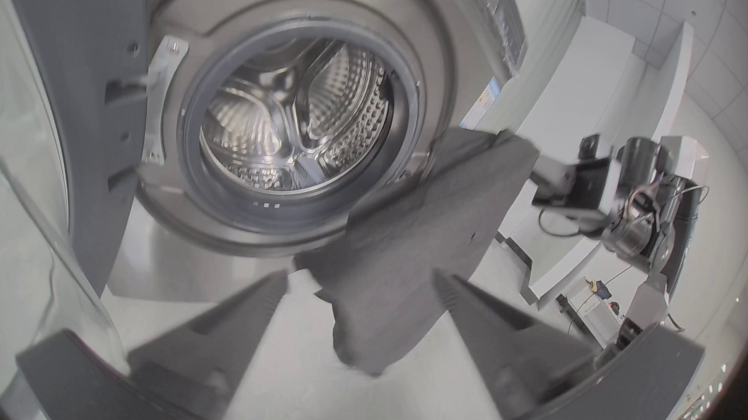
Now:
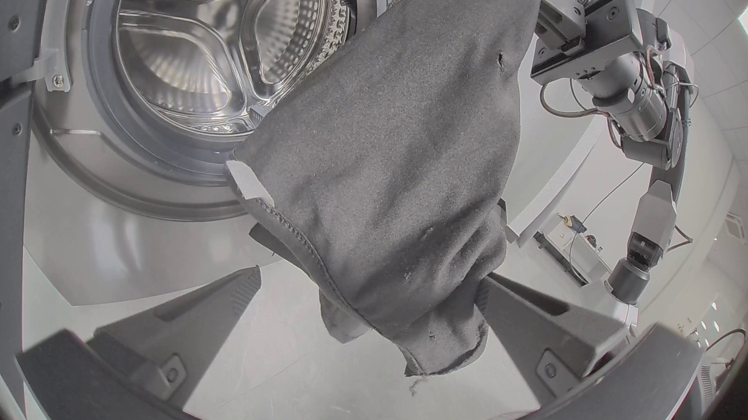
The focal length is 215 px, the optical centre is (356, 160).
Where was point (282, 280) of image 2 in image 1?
[299, 310]
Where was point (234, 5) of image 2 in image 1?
[292, 71]
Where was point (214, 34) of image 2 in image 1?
[271, 96]
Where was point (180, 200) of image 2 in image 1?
[234, 241]
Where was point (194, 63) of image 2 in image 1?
[251, 117]
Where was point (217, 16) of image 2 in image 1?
[276, 79]
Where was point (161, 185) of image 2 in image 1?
[223, 229]
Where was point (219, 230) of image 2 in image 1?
[258, 264]
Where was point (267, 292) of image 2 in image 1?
[284, 317]
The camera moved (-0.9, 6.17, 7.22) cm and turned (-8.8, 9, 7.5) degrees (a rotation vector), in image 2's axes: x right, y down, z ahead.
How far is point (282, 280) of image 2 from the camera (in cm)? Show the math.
Match in image 1: (299, 310)
Lens distortion: too large to triangulate
Depth ≈ 45.5 cm
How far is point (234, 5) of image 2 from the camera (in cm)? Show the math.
Match in image 1: (292, 71)
Lens distortion: too large to triangulate
Depth ≈ 32.2 cm
